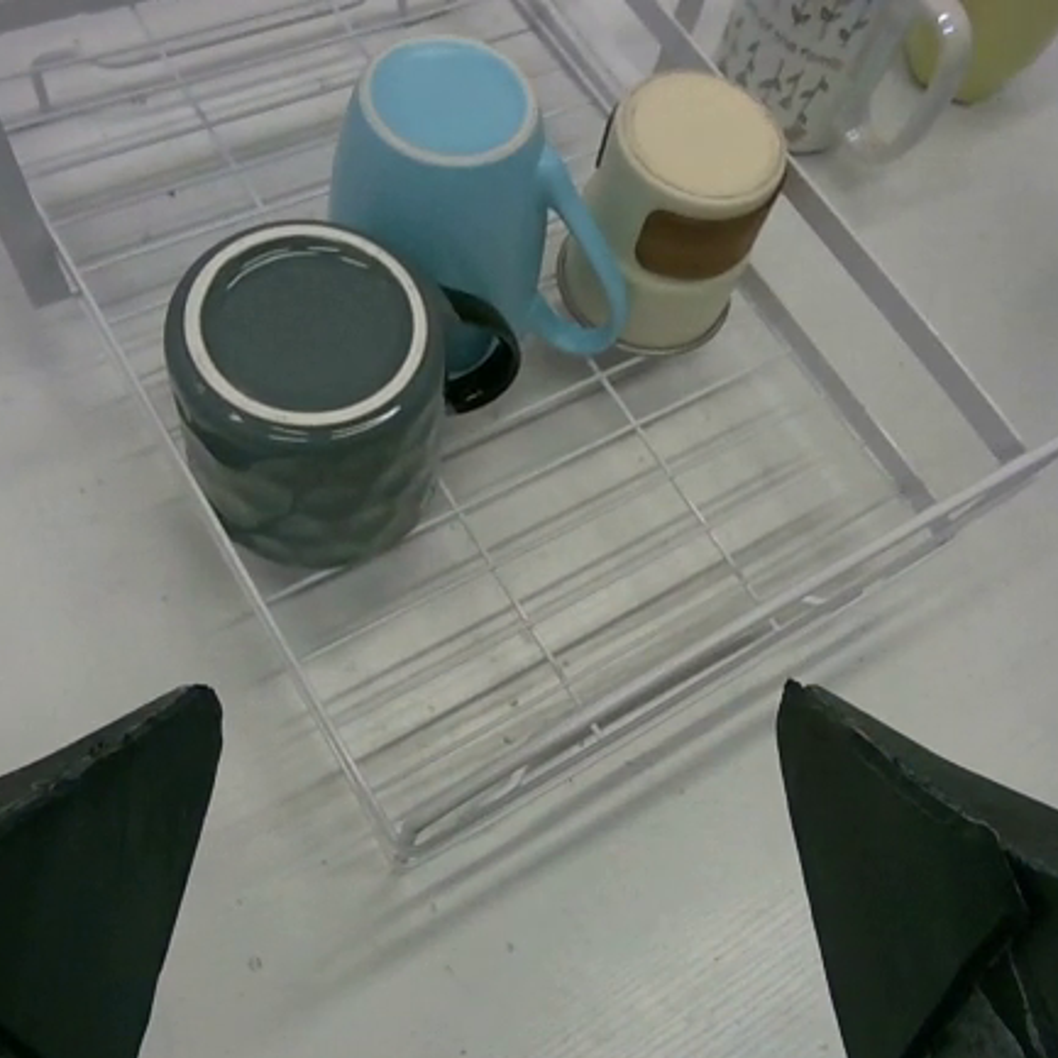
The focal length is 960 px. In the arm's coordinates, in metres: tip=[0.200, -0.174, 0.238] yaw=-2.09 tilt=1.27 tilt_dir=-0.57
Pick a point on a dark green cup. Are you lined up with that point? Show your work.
Dark green cup: at (304, 387)
Going straight down, the gripper lands at: (418, 908)
Gap right in the picture ~ -0.046 m
Gap up in the picture ~ 0.128 m
Picture right, in the arm's axes = (cos(yaw), sin(yaw)) = (cos(-2.09), sin(-2.09)) = (-0.496, -0.868)
Picture up, in the arm's axes = (-sin(yaw), cos(yaw)) = (0.868, -0.496)
Move = gap right * picture right + gap up * picture up = -0.046 * (-0.496, -0.868) + 0.128 * (0.868, -0.496) = (0.134, -0.024) m
New position = tip + move = (0.200, -0.174) + (0.134, -0.024) = (0.334, -0.198) m
Distance to move = sqrt(0.134**2 + (-0.024)**2) = 0.136 m
Lined up (within 0.02 m)? 0.136 >= 0.02, so no
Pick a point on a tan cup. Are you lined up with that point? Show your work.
Tan cup: at (687, 174)
Going straight down, the gripper lands at: (418, 908)
Gap right in the picture ~ 0.074 m
Gap up in the picture ~ 0.229 m
Picture right, in the arm's axes = (cos(yaw), sin(yaw)) = (cos(-2.09), sin(-2.09)) = (-0.496, -0.868)
Picture up, in the arm's axes = (-sin(yaw), cos(yaw)) = (0.868, -0.496)
Move = gap right * picture right + gap up * picture up = 0.074 * (-0.496, -0.868) + 0.229 * (0.868, -0.496) = (0.162, -0.178) m
New position = tip + move = (0.200, -0.174) + (0.162, -0.178) = (0.362, -0.352) m
Distance to move = sqrt(0.162**2 + (-0.178)**2) = 0.241 m
Lined up (within 0.02 m)? 0.241 >= 0.02, so no
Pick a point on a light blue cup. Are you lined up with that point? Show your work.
Light blue cup: at (467, 157)
Going straight down, the gripper lands at: (418, 908)
Gap right in the picture ~ -0.004 m
Gap up in the picture ~ 0.204 m
Picture right, in the arm's axes = (cos(yaw), sin(yaw)) = (cos(-2.09), sin(-2.09)) = (-0.496, -0.868)
Picture up, in the arm's axes = (-sin(yaw), cos(yaw)) = (0.868, -0.496)
Move = gap right * picture right + gap up * picture up = -0.004 * (-0.496, -0.868) + 0.204 * (0.868, -0.496) = (0.179, -0.098) m
New position = tip + move = (0.200, -0.174) + (0.179, -0.098) = (0.379, -0.272) m
Distance to move = sqrt(0.179**2 + (-0.098)**2) = 0.204 m
Lined up (within 0.02 m)? 0.204 >= 0.02, so no
